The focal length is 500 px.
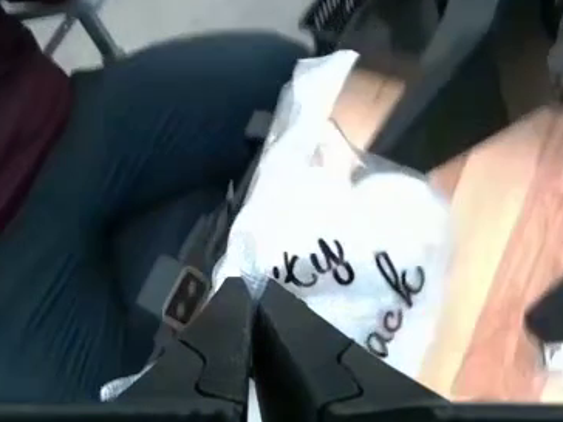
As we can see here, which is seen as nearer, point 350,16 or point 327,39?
point 327,39

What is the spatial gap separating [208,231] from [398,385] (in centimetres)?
34.8

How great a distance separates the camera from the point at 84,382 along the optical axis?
608 millimetres

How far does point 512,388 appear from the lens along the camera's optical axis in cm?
33.6

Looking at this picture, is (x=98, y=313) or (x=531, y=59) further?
(x=98, y=313)

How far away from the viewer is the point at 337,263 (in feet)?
0.381

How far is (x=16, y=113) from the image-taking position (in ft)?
2.024

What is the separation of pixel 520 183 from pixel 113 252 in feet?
1.721

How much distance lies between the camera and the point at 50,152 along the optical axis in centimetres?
66.0

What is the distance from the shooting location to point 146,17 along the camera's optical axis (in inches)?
69.69

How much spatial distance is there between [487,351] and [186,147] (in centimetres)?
45.4

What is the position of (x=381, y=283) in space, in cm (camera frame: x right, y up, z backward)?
(2.2, -1.7, -12.1)

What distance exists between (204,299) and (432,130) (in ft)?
0.936

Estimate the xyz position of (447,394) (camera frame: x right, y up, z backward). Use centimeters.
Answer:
(10.5, -11.9, -34.2)

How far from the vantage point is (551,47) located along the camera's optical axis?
0.526 ft

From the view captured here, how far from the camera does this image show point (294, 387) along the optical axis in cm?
7.2

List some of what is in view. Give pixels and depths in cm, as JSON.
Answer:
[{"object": "white sachet", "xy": [350, 280], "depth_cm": 11.7}]

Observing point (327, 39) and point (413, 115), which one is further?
point (327, 39)
